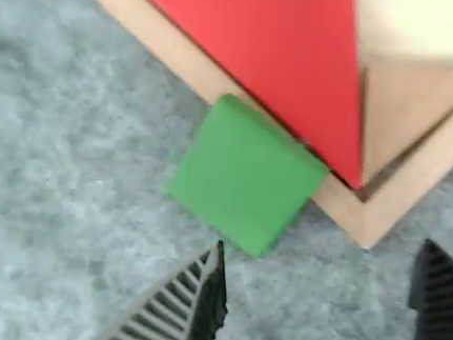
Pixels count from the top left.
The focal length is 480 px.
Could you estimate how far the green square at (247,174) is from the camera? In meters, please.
0.129 meters from the camera.
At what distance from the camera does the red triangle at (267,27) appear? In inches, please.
4.9 inches.
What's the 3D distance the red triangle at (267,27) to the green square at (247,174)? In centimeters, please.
I'd say 3.9 centimeters.
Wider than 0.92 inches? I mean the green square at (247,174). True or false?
True.
